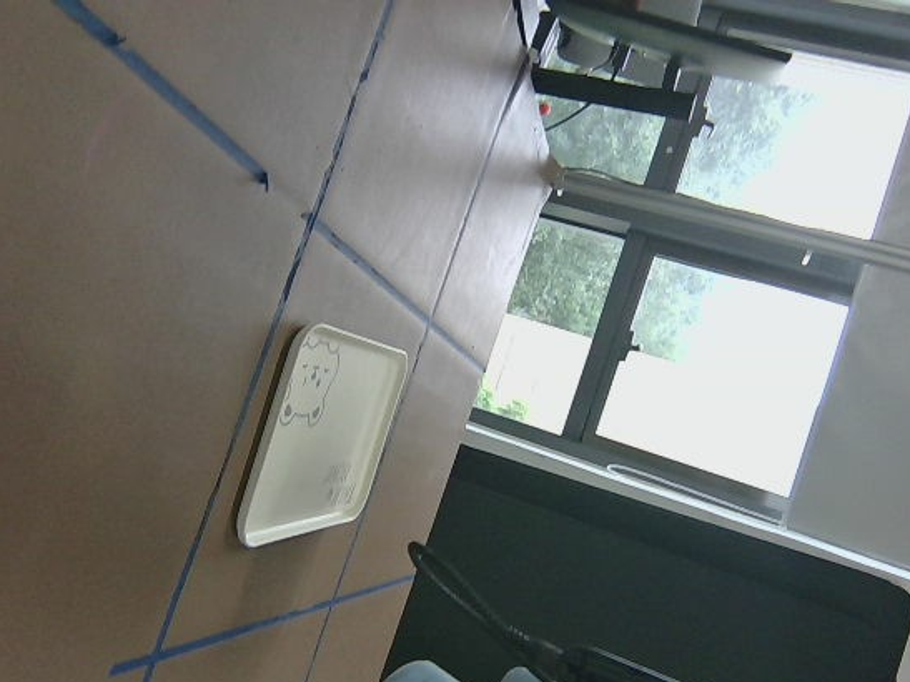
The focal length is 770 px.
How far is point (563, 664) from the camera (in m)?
0.367
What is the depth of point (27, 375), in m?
0.436
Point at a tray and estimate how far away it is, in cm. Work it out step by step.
Pixel: (343, 378)
Endpoints: (292, 536), (356, 336)
Span in the image = √((356 − 292)² + (536 − 336)²) = 210 px
Actual span ≈ 22.7 cm
Depth = focal length × actual span ÷ span in the image = 770 × 22.7 ÷ 210 = 83.2 cm
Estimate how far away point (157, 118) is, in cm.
46.9
